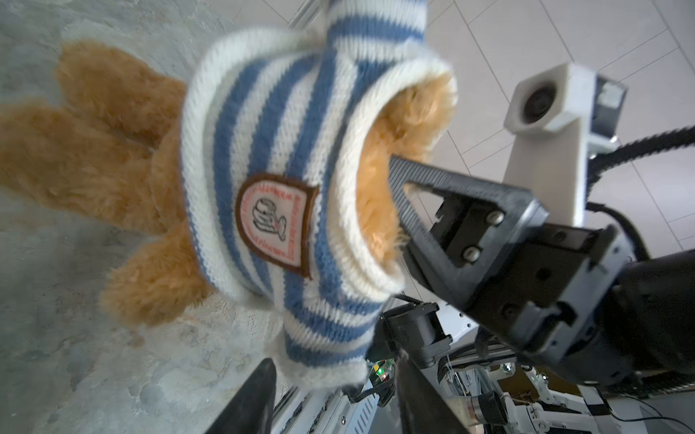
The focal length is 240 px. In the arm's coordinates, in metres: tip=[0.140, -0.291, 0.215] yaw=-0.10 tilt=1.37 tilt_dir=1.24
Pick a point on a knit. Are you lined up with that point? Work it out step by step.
Knit: at (286, 100)
Spot straight below the gripper: (326, 373)
Offset right in the image ≈ -0.068 m
Offset up in the image ≈ 0.053 m
Image right, in the arm's axes = (cos(yaw), sin(yaw)) = (cos(-0.10), sin(-0.10)) = (0.995, -0.100)
Image up, in the arm's axes = (-sin(yaw), cos(yaw)) = (0.100, 0.995)
Move = offset right * image right + offset up * image up = -0.068 * (0.995, -0.100) + 0.053 * (0.100, 0.995) = (-0.062, 0.060) m
Goal = tip + move = (0.140, -0.291) + (-0.062, 0.060) = (0.078, -0.231) m
Distance to move = sqrt((-0.062)^2 + 0.060^2) = 0.086 m
Lined up (within 0.02 m)? 0.086 >= 0.02, so no
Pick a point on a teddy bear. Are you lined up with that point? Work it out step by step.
Teddy bear: at (240, 166)
Spot straight below the gripper: (326, 373)
Offset right in the image ≈ -0.065 m
Offset up in the image ≈ 0.042 m
Image right, in the arm's axes = (cos(yaw), sin(yaw)) = (cos(-0.10), sin(-0.10)) = (0.995, -0.100)
Image up, in the arm's axes = (-sin(yaw), cos(yaw)) = (0.100, 0.995)
Move = offset right * image right + offset up * image up = -0.065 * (0.995, -0.100) + 0.042 * (0.100, 0.995) = (-0.060, 0.048) m
Goal = tip + move = (0.140, -0.291) + (-0.060, 0.048) = (0.080, -0.243) m
Distance to move = sqrt((-0.060)^2 + 0.048^2) = 0.077 m
Lined up (within 0.02 m)? 0.077 >= 0.02, so no
